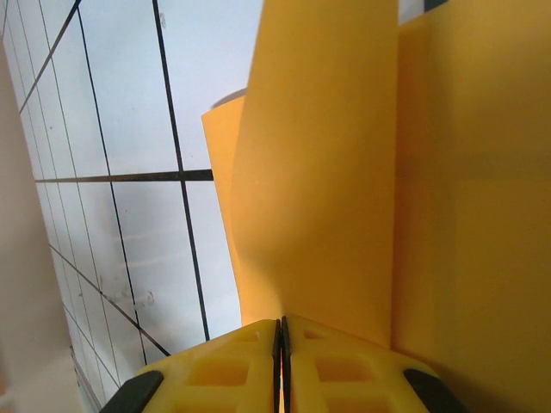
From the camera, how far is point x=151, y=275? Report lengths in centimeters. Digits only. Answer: 18.4
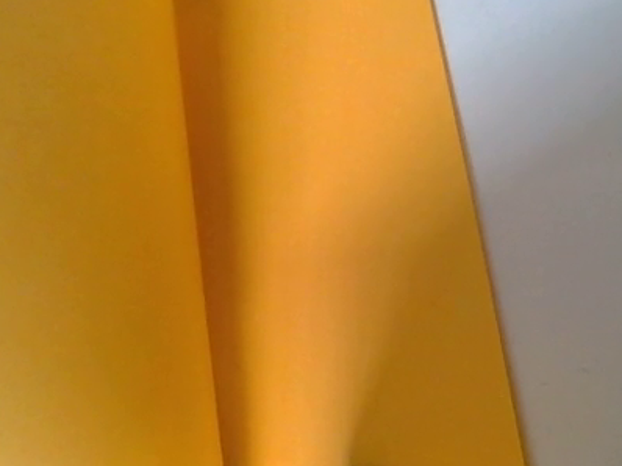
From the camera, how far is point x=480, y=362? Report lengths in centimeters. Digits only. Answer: 7.1
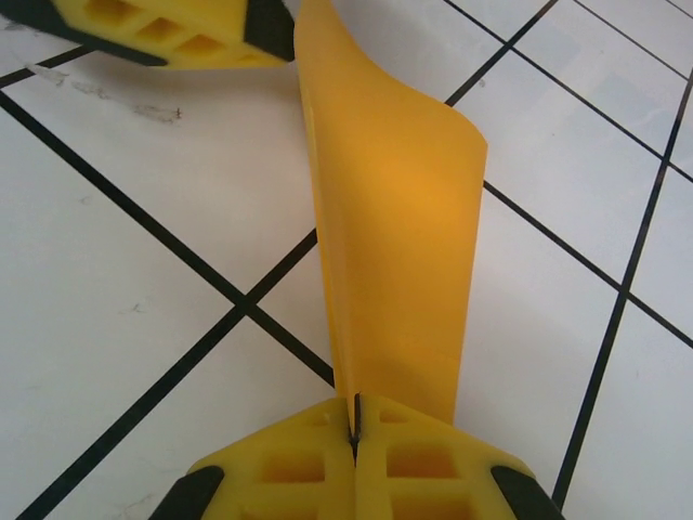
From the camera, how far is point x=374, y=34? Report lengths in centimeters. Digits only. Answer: 19.3
